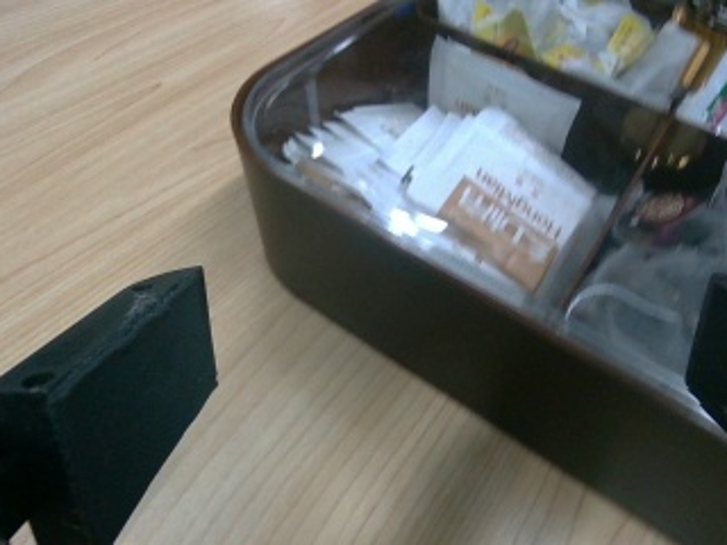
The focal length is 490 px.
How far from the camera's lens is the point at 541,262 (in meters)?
0.170

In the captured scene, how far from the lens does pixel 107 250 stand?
8.22 inches

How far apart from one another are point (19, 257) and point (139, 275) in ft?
0.164

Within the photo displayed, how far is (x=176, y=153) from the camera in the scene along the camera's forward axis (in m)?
0.245

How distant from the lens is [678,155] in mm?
178

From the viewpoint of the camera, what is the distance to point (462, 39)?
210 mm

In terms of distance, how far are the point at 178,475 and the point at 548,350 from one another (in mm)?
116

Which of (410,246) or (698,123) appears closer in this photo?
(410,246)

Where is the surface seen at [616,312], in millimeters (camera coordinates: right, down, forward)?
(68, 11, 127)

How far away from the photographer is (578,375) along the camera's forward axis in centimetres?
11.4

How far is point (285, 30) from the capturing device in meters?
0.318

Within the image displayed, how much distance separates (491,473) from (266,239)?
11.0cm

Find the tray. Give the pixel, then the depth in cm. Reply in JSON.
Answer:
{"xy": [400, 312], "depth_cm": 14.9}

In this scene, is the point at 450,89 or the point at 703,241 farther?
the point at 450,89

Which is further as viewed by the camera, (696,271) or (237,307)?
(237,307)

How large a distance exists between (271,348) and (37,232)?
11.6cm

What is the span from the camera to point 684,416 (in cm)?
10.1

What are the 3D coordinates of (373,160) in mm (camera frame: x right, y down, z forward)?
(5, -46, 201)
